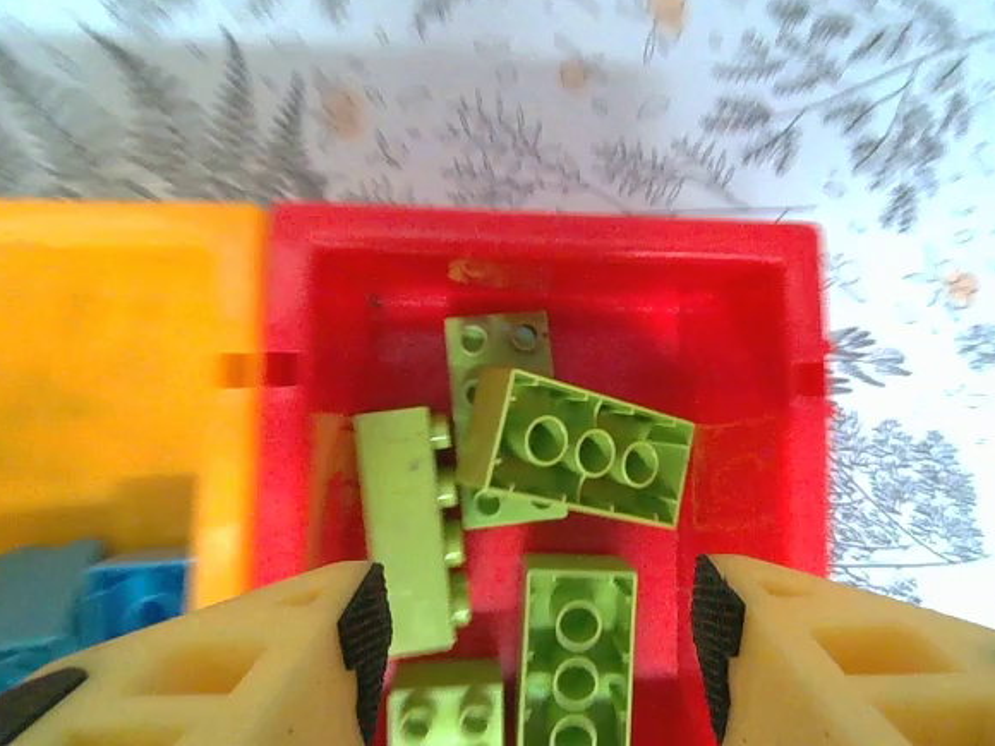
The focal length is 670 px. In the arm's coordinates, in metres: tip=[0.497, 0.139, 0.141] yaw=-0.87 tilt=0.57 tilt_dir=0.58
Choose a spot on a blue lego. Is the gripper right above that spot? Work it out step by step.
Blue lego: at (31, 587)
Spot straight below the gripper: (511, 500)
Gap right in the picture ≈ -0.129 m
Gap up in the picture ≈ -0.019 m
Picture right, in the arm's axes = (cos(yaw), sin(yaw)) = (cos(-0.87), sin(-0.87)) = (0.645, -0.764)
Picture up, in the arm's axes = (-sin(yaw), cos(yaw)) = (0.764, 0.645)
Move = gap right × picture right + gap up × picture up = -0.129 × (0.645, -0.764) + (-0.019) × (0.764, 0.645) = (-0.098, 0.086) m
Target = tip + move = (0.497, 0.139) + (-0.098, 0.086) = (0.399, 0.225) m
Length of the move = √((-0.098)² + 0.086²) = 0.130 m
Lined up (within 0.02 m)? 0.130 ≥ 0.02, so no
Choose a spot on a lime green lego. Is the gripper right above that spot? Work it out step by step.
Lime green lego: at (553, 441)
Spot straight below the gripper: (511, 500)
Gap right in the picture ≈ 0.011 m
Gap up in the picture ≈ 0.018 m
Picture right, in the arm's axes = (cos(yaw), sin(yaw)) = (cos(-0.87), sin(-0.87)) = (0.645, -0.764)
Picture up, in the arm's axes = (-sin(yaw), cos(yaw)) = (0.764, 0.645)
Move = gap right × picture right + gap up × picture up = 0.011 × (0.645, -0.764) + 0.018 × (0.764, 0.645) = (0.021, 0.003) m
Target = tip + move = (0.497, 0.139) + (0.021, 0.003) = (0.518, 0.142) m
Length of the move = √(0.021² + 0.003²) = 0.021 m
Lined up (within 0.02 m)? 0.021 ≥ 0.02, so no
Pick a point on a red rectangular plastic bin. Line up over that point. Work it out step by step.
Red rectangular plastic bin: at (687, 318)
Spot straight below the gripper: (511, 500)
Gap right in the picture ≈ 0.056 m
Gap up in the picture ≈ 0.054 m
Picture right, in the arm's axes = (cos(yaw), sin(yaw)) = (cos(-0.87), sin(-0.87)) = (0.645, -0.764)
Picture up, in the arm's axes = (-sin(yaw), cos(yaw)) = (0.764, 0.645)
Move = gap right × picture right + gap up × picture up = 0.056 × (0.645, -0.764) + 0.054 × (0.764, 0.645) = (0.077, -0.008) m
Target = tip + move = (0.497, 0.139) + (0.077, -0.008) = (0.574, 0.131) m
Length of the move = √(0.077² + (-0.008)²) = 0.077 m
Lined up already (within 0.02 m)? 0.077 ≥ 0.02, so no
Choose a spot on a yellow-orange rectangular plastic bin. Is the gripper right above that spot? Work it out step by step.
Yellow-orange rectangular plastic bin: at (122, 309)
Spot straight below the gripper: (511, 500)
Gap right in the picture ≈ -0.118 m
Gap up in the picture ≈ 0.059 m
Picture right, in the arm's axes = (cos(yaw), sin(yaw)) = (cos(-0.87), sin(-0.87)) = (0.645, -0.764)
Picture up, in the arm's axes = (-sin(yaw), cos(yaw)) = (0.764, 0.645)
Move = gap right × picture right + gap up × picture up = -0.118 × (0.645, -0.764) + 0.059 × (0.764, 0.645) = (-0.031, 0.128) m
Target = tip + move = (0.497, 0.139) + (-0.031, 0.128) = (0.466, 0.267) m
Length of the move = √((-0.031)² + 0.128²) = 0.132 m
Lined up (within 0.02 m)? 0.132 ≥ 0.02, so no
